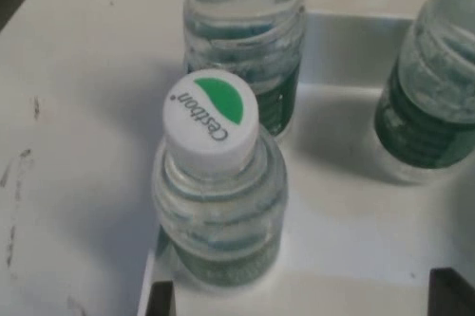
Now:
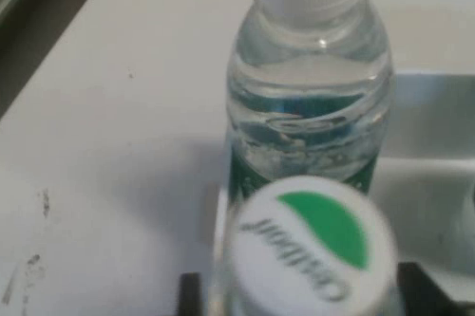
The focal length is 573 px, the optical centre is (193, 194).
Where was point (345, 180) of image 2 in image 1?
[269, 92]
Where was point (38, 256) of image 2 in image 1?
[29, 150]
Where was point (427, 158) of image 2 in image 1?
[351, 86]
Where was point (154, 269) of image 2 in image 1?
[124, 165]
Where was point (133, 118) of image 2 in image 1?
[112, 39]
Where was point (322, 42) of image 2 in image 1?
out of view
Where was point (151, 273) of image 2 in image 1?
[122, 168]
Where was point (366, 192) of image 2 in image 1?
[290, 108]
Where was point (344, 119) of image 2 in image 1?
[265, 41]
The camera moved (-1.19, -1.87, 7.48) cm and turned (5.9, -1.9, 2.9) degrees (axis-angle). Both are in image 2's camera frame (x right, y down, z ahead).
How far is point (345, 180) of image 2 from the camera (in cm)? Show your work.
Match in image 1: (269, 92)
Lens distortion: small
Corrected for the turn = (269, 92) rotated by (-5.9, 1.9, -2.9) degrees = (284, 147)
Shift in x = 284 - 345 = -61 px
Pixels from centre = 284 - 193 = 91 px
Depth = (focal length * move right - pixels from centre * move ahead) / shift = (573 * (-1.19) - 91 * 7.48) / (-61) = (-681.87 - 680.68) / (-61) = -1362.55 / (-61) = 22.3 cm
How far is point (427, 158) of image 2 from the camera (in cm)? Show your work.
Match in image 1: (351, 86)
Lens distortion: small
Corrected for the turn = (351, 86) rotated by (-5.9, 1.9, -2.9) degrees = (365, 137)
Shift in x = 365 - 427 = -62 px
Pixels from centre = 365 - 193 = 172 px
Depth = (focal length * move right - pixels from centre * move ahead) / shift = (573 * (-1.19) - 172 * 7.48) / (-62) = (-681.87 - 1286.56) / (-62) = -1968.43 / (-62) = 31.7 cm
